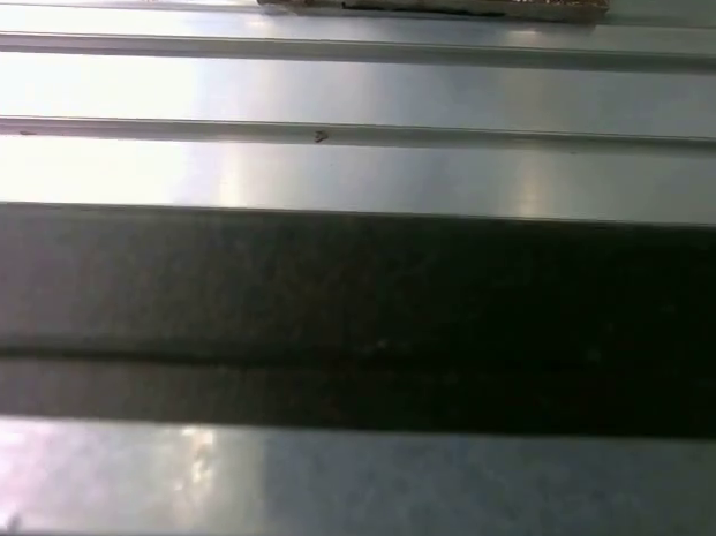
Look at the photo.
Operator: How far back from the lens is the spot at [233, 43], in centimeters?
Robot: I'd estimate 21.0 centimeters.
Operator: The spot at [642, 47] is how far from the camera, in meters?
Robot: 0.210 meters or so.
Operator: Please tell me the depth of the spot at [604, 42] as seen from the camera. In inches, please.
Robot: 8.3 inches from the camera.
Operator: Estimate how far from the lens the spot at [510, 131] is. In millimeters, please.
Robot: The camera is 205 millimeters from the spot at [510, 131].
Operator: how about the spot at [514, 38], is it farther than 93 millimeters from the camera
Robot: yes
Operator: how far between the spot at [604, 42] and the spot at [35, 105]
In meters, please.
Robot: They're about 0.263 meters apart.
